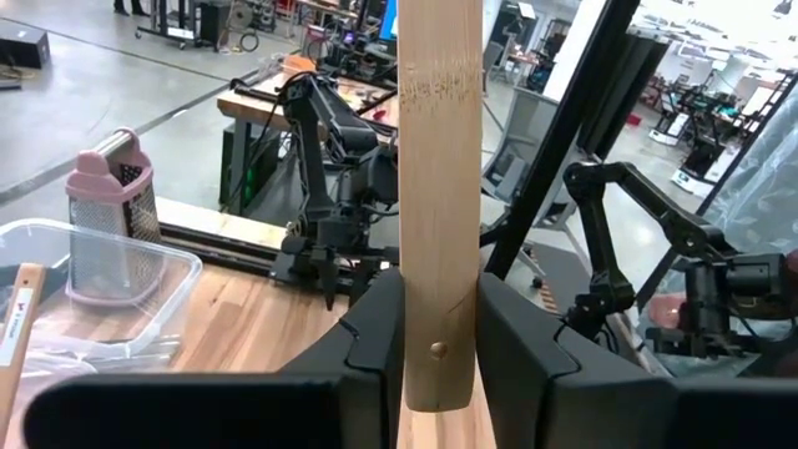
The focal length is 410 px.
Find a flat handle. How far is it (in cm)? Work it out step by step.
Position in the image: (439, 250)
Opposite edges: (399, 206), (479, 206)
Size in the image = 479 - 399 = 80 px
Physical size ≈ 1.9 cm
Distance from the camera = focal length × physical size / size in the image = 410 × 1.9 / 80 = 9.7 cm
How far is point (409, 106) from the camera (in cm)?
9.0
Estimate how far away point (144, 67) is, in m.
4.269
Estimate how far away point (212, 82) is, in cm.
433.4
